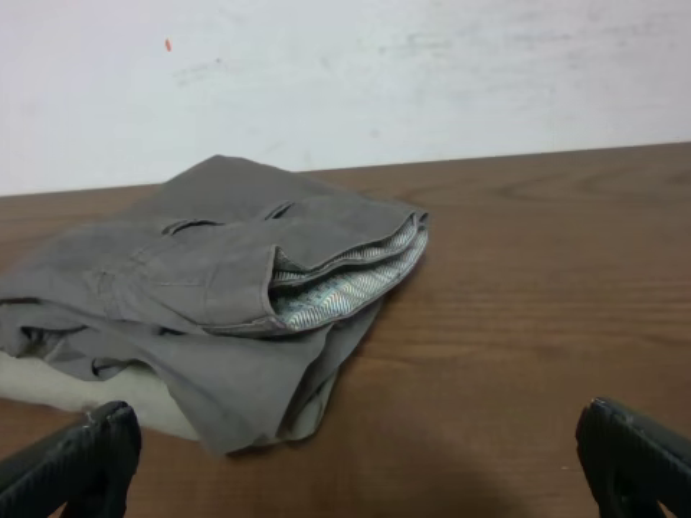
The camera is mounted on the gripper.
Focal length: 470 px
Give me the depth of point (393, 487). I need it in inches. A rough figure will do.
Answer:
10 inches
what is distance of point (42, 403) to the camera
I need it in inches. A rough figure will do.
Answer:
13 inches
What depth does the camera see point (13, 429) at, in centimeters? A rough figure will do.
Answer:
31 centimeters
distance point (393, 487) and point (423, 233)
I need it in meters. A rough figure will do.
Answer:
0.21 meters
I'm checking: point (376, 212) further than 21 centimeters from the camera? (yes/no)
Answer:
Yes
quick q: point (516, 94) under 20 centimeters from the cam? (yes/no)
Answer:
No
